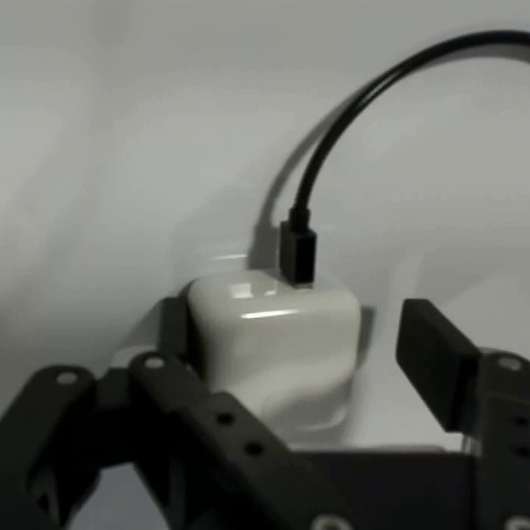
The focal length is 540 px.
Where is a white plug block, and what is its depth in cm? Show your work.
Pixel: (277, 330)
Opposite edges: (200, 350), (355, 362)
Apparent size = √((355 - 200)² + (362 - 350)²) = 155 px
Actual size ≈ 4.1 cm
Depth = focal length · actual size / apparent size = 540 · 4.1 / 155 = 14.3 cm
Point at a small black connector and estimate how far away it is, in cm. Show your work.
Pixel: (297, 236)
Opposite edges: (297, 227), (297, 285)
Apparent size = 285 - 227 = 58 px
Actual size ≈ 1.5 cm
Depth = focal length · actual size / apparent size = 540 · 1.5 / 58 = 14.0 cm
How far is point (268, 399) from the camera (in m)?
0.140
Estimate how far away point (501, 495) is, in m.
0.075
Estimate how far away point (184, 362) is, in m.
0.127
